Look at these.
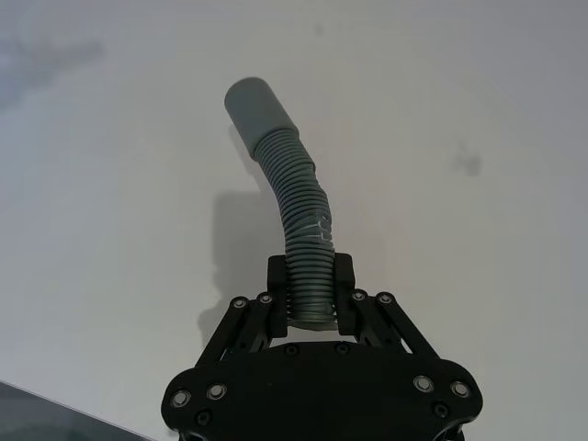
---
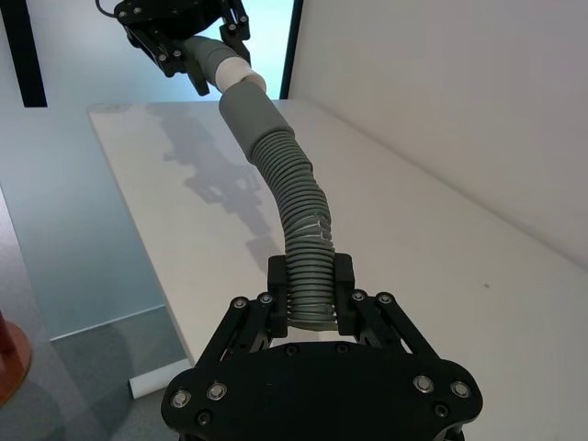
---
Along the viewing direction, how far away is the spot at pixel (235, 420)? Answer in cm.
9.9
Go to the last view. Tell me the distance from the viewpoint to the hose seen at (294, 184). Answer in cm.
18.9
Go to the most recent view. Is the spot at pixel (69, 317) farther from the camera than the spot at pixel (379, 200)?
yep
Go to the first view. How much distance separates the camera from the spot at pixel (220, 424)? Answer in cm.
9.5
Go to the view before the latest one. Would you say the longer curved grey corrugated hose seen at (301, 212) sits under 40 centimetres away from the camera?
yep
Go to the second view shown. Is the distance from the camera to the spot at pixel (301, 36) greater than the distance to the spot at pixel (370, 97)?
yep
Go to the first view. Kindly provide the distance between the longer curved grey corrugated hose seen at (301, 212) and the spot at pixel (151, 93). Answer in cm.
17.7
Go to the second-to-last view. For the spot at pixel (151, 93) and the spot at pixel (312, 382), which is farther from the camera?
spot at pixel (151, 93)
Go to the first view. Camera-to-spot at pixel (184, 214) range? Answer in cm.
22.2
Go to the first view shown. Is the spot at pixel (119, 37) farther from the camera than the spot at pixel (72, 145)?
yep
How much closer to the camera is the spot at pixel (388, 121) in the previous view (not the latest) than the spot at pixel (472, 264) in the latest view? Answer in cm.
17.0
